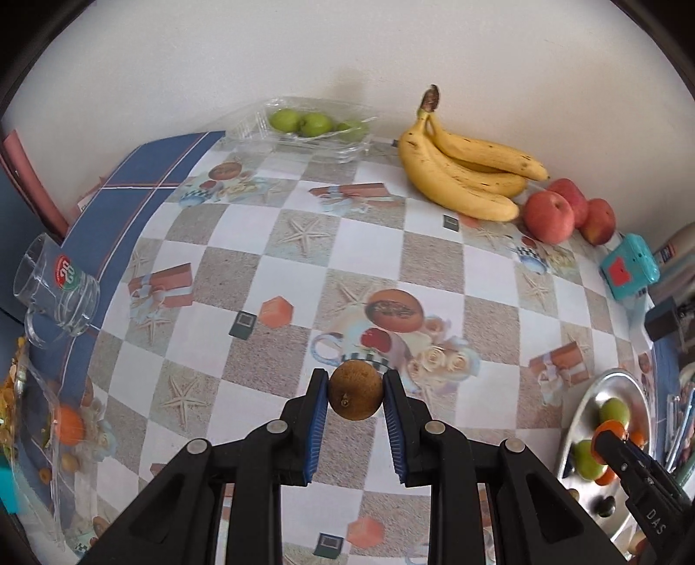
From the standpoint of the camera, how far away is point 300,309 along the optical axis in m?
0.231

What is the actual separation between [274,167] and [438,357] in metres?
0.306

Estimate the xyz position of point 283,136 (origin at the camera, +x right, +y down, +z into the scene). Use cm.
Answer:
(-8.0, -19.8, 26.0)

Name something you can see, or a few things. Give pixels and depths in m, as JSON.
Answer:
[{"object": "brown fruit", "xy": [355, 390], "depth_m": 0.103}, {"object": "counter", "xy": [373, 243], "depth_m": 0.262}]

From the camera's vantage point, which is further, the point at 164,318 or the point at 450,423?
the point at 164,318

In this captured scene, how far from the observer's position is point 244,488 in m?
0.049

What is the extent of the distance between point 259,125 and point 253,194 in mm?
140

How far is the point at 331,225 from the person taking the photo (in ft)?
0.878

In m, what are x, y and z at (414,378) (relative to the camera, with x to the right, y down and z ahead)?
(0.052, 0.061, 0.211)

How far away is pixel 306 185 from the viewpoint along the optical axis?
29.8cm

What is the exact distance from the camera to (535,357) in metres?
0.221

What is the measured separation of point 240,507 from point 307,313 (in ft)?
0.628

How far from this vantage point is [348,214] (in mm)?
275

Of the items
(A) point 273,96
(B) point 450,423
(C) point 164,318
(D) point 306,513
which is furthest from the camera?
(A) point 273,96

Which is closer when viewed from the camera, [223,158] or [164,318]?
[164,318]

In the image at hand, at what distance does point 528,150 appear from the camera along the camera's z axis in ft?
0.993

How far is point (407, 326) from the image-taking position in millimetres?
230

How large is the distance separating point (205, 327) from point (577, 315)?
0.416 meters
